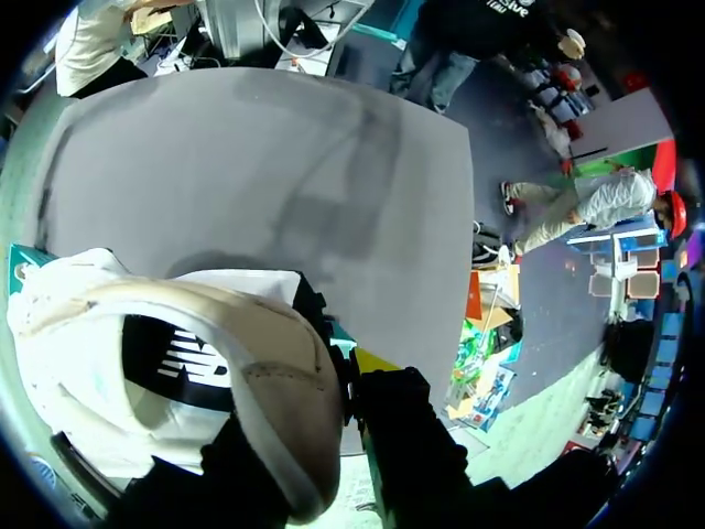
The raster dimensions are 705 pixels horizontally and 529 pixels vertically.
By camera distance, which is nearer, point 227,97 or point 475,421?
point 227,97

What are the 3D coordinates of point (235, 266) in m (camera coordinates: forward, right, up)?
(0.419, -0.213, -0.004)

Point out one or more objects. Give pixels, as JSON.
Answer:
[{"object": "pale cream sneaker", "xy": [166, 365]}]

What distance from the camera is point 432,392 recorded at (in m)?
0.523

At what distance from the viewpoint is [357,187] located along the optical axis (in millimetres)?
485

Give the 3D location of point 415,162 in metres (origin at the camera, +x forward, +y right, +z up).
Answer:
(0.526, 0.178, 0.254)

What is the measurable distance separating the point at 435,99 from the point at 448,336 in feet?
4.316

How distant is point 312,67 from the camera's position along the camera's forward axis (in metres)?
0.672

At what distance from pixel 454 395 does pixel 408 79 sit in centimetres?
205.1

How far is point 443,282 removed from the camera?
53.2cm

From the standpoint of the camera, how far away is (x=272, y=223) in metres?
0.440

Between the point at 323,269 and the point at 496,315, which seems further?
the point at 496,315

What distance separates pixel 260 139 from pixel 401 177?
0.335m

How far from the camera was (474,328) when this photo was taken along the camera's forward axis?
1.053m

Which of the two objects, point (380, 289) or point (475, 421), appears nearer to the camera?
point (380, 289)

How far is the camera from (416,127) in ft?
1.757

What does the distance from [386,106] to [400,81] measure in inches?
40.69

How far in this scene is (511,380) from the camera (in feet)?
3.875
